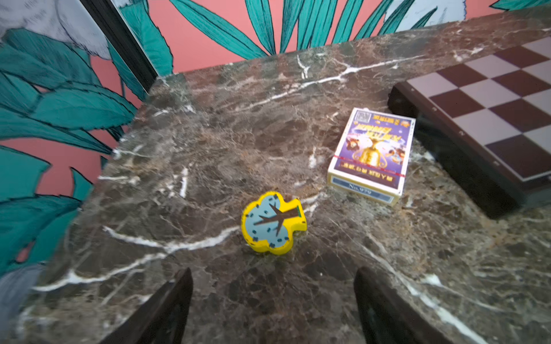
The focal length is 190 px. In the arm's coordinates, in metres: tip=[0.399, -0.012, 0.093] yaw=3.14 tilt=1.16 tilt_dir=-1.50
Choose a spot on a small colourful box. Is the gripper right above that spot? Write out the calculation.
Small colourful box: at (368, 166)
Spot straight below the gripper: (285, 296)
Error right in the image ≈ 0.081 m
Error up in the image ≈ 0.087 m
Image right, in the arm's axes = (cos(yaw), sin(yaw)) = (cos(3.14), sin(3.14)) = (-1.000, 0.002)
Image up, in the arm's axes = (-sin(yaw), cos(yaw)) = (-0.002, -1.000)
Move = error right × image right + error up × image up = 0.081 × (-1.000, 0.002) + 0.087 × (-0.002, -1.000) = (-0.081, -0.087) m
Goal = tip + move = (0.399, -0.012) + (-0.081, -0.087) = (0.318, -0.099) m
Length of the move = √((-0.081)² + (-0.087)²) = 0.119 m
Lined up (within 0.02 m)? 0.119 ≥ 0.02, so no
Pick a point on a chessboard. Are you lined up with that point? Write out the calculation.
Chessboard: at (481, 103)
Spot straight below the gripper: (285, 296)
Error right in the image ≈ 0.190 m
Error up in the image ≈ 0.130 m
Image right, in the arm's axes = (cos(yaw), sin(yaw)) = (cos(3.14), sin(3.14)) = (-1.000, 0.002)
Image up, in the arm's axes = (-sin(yaw), cos(yaw)) = (-0.002, -1.000)
Move = error right × image right + error up × image up = 0.190 × (-1.000, 0.002) + 0.130 × (-0.002, -1.000) = (-0.190, -0.130) m
Goal = tip + move = (0.399, -0.012) + (-0.190, -0.130) = (0.209, -0.142) m
Length of the move = √((-0.190)² + (-0.130)²) = 0.230 m
Lined up (within 0.02 m)? 0.230 ≥ 0.02, so no
